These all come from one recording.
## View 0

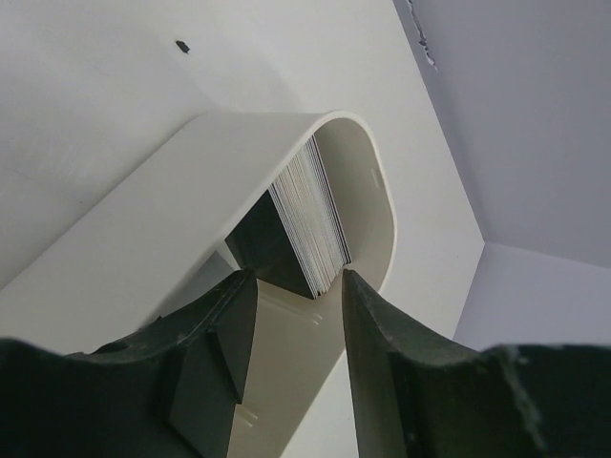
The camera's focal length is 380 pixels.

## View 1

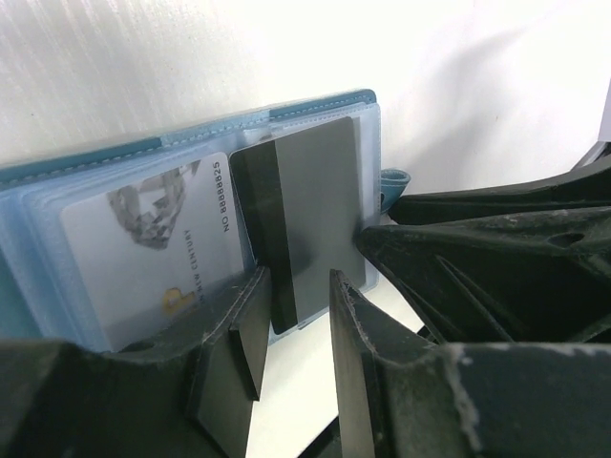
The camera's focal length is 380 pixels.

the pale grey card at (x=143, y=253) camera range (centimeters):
11
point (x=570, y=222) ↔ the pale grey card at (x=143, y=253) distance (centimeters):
14
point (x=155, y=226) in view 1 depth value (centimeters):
11
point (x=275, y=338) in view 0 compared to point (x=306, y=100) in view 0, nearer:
point (x=275, y=338) in view 0
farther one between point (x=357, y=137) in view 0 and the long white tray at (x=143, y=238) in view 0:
point (x=357, y=137) in view 0
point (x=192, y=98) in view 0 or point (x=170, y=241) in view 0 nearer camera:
point (x=170, y=241) in view 0
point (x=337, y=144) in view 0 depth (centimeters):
15
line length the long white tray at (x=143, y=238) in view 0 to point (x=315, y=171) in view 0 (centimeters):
7
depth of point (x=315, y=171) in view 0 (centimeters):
16
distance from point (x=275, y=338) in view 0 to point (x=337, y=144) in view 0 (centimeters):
10
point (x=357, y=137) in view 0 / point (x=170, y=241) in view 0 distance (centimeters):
8
